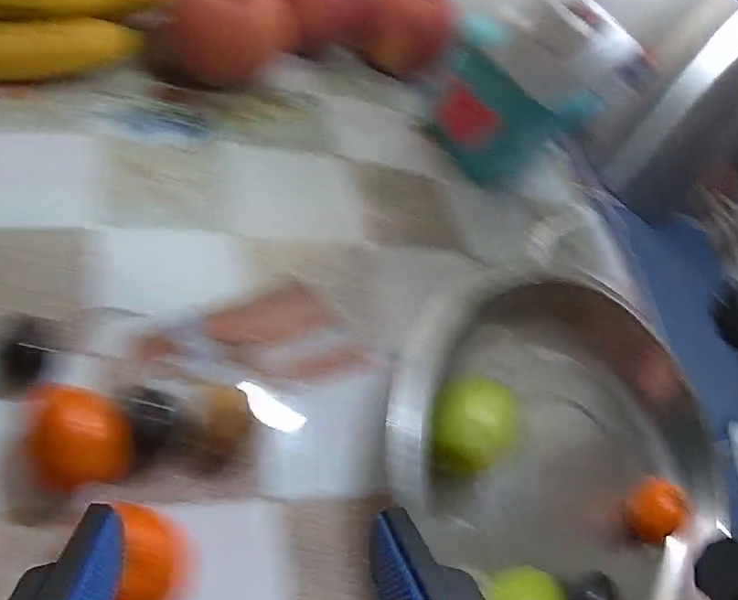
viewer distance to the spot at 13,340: 17.2 centimetres.
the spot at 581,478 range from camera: 27.8 centimetres.
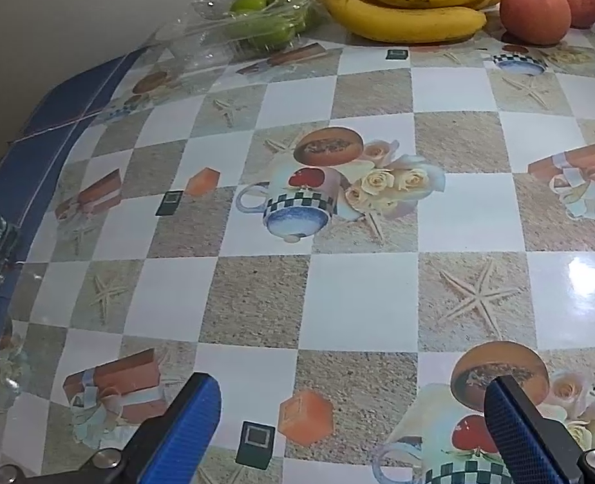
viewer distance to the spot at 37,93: 64.2 centimetres.
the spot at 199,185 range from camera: 31.7 centimetres.
